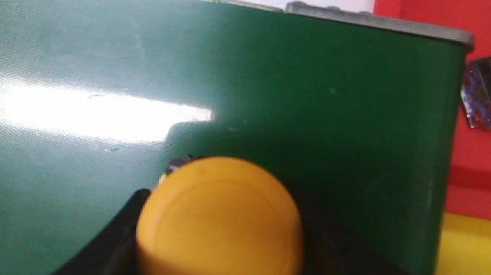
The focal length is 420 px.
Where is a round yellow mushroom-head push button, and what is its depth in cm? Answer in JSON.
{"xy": [220, 230], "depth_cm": 8.7}
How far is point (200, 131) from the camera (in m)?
0.173
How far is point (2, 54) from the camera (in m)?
0.177
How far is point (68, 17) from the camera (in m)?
0.179
